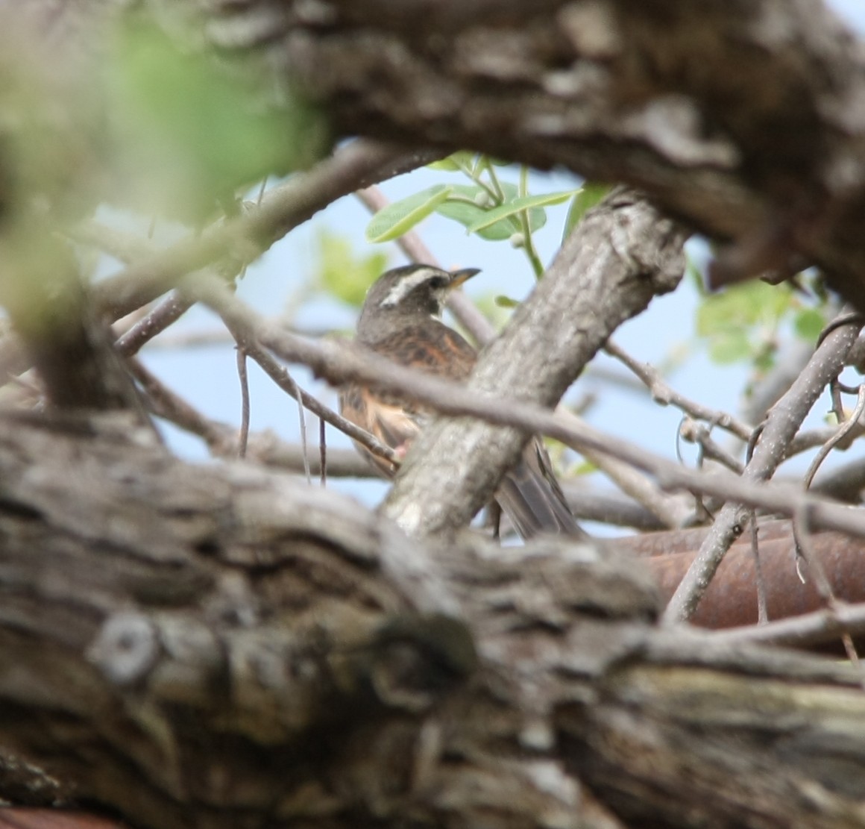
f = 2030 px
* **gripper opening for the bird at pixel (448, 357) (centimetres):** 9.1
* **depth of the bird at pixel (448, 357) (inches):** 48.9
